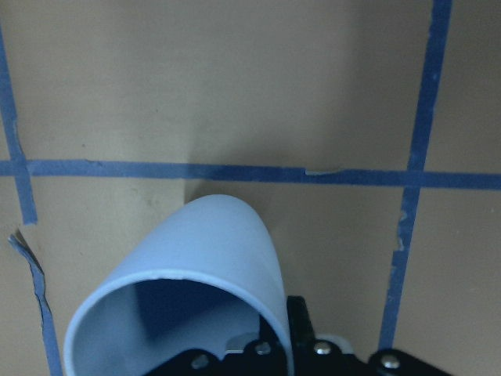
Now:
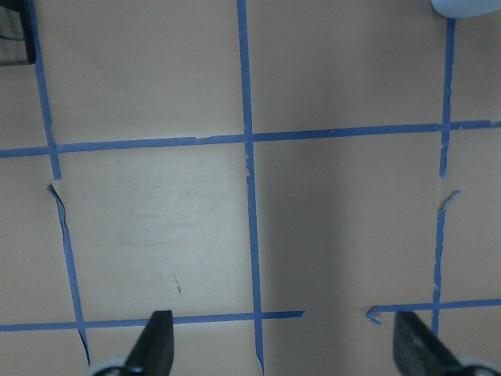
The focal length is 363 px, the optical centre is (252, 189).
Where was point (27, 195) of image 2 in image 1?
out of view
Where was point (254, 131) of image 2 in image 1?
[427, 168]
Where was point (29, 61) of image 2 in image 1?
out of view
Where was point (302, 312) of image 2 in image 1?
out of view
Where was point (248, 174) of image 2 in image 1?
[399, 248]
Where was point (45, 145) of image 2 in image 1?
[6, 158]
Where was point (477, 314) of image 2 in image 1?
out of view
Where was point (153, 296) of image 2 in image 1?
out of view
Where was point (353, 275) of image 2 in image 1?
out of view
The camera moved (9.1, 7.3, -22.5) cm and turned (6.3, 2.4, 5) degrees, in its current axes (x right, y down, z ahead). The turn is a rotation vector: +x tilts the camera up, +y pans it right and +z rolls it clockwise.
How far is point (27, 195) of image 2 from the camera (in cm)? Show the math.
Same point in image 1: out of view, so can't triangulate
Depth ~ 45.4 cm
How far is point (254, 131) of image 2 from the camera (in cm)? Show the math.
Same point in image 1: (427, 168)
Lens distortion: small
With the camera's turn undone = (427, 168) rotated by (-6.3, -2.4, -5) degrees = (408, 194)
Parallax in x = 408 - 254 = 154 px
Pixels from centre = 408 - 252 = 156 px
Depth = (focal length * move right - pixels from centre * move ahead) / parallax = (363 * 9.1 - 156 * (-22.5)) / 154 = (3303.3 - (-3510)) / 154 = 6813.3 / 154 = 44.2 cm
